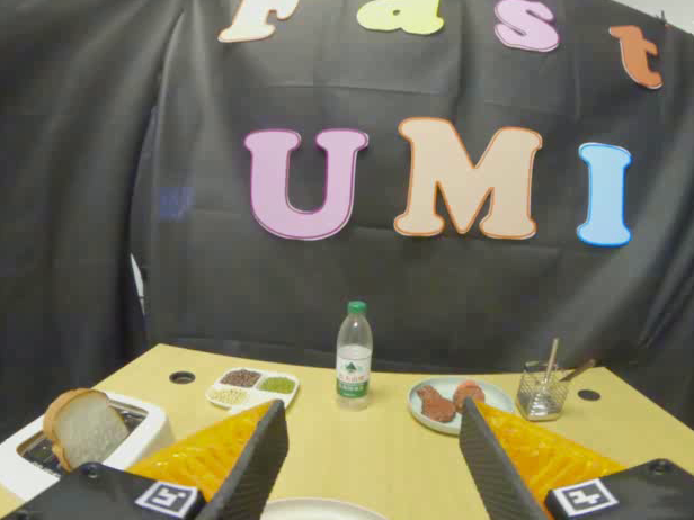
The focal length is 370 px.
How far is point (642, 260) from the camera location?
75.9 centimetres

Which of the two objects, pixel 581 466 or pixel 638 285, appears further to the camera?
pixel 638 285

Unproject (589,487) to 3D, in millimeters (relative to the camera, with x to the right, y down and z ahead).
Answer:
(55, 63, 56)

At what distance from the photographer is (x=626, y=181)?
77.6cm

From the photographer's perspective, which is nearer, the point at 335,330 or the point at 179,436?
the point at 179,436

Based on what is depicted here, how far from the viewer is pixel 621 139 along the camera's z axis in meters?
0.768

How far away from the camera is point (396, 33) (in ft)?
2.676

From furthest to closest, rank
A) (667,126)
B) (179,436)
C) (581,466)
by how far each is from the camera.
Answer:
(667,126) → (179,436) → (581,466)

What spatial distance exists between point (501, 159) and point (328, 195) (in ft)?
1.460

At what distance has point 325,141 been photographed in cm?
87.0

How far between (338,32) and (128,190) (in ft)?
2.440

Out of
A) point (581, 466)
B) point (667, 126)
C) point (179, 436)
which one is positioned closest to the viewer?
point (581, 466)

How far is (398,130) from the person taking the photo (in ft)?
2.786

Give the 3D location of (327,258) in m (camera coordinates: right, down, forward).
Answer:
(-0.049, -0.005, 0.912)

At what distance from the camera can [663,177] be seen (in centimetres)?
73.5

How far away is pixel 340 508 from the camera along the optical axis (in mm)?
320

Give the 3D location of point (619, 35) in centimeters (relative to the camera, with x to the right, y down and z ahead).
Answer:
(84.3, -85.2, 71.7)

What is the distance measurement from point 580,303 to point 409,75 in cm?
81.9

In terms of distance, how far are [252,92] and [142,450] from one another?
3.064 feet

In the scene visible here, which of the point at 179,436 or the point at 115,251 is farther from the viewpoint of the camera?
the point at 115,251

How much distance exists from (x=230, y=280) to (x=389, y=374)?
485 millimetres

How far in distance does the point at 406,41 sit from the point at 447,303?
2.662ft

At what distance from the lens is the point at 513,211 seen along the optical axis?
0.843 m
